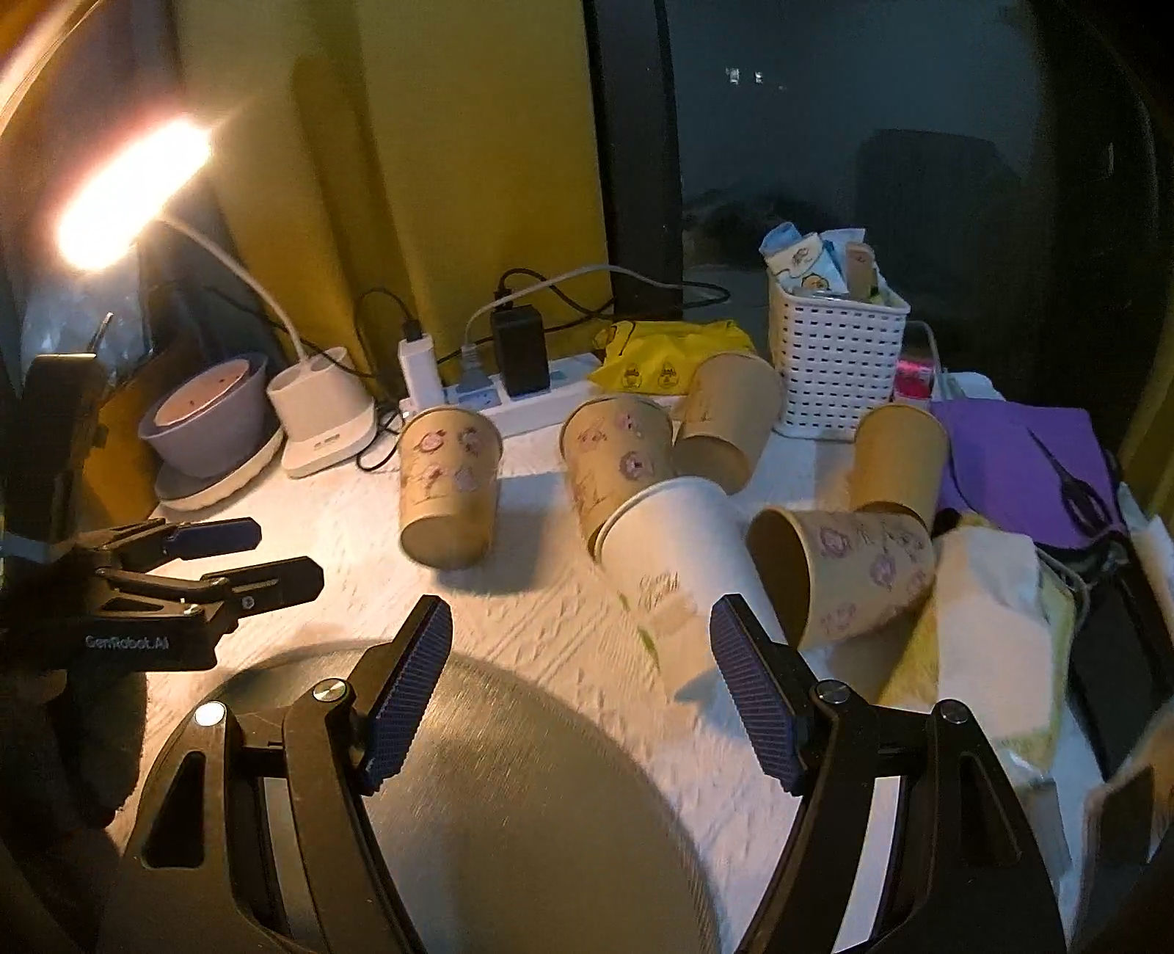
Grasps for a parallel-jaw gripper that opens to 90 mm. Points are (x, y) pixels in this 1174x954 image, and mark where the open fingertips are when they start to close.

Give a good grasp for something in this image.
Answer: [[387, 497], [512, 473]]

